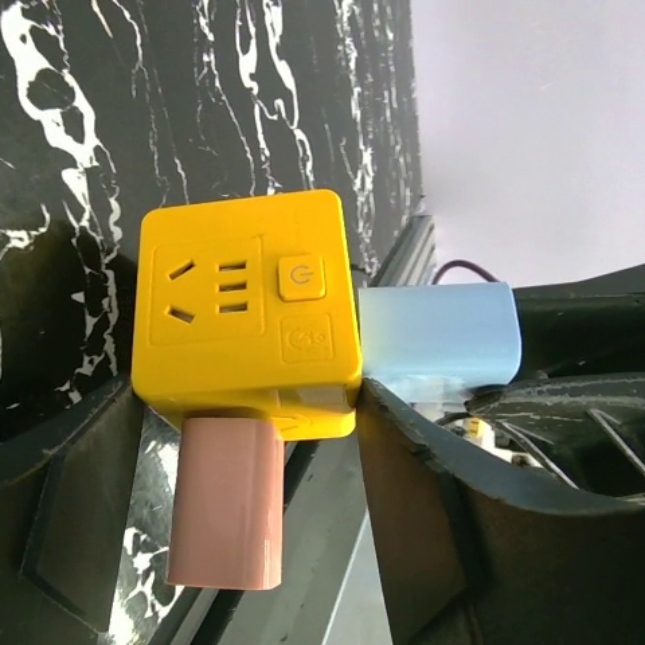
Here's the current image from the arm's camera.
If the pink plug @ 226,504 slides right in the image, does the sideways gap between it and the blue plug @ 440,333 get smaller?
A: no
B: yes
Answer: B: yes
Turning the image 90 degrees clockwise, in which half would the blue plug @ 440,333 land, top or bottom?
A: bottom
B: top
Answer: A: bottom
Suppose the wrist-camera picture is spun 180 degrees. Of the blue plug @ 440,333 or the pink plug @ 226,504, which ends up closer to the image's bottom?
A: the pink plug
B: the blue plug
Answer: B: the blue plug
